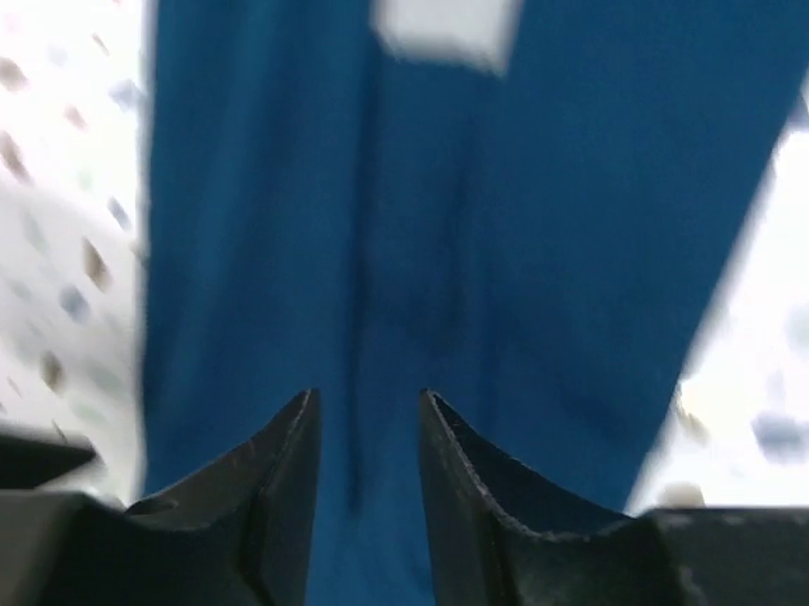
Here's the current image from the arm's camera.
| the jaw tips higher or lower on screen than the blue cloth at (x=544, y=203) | lower |
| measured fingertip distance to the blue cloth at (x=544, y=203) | 95 mm |
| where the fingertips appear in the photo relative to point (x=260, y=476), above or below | above |
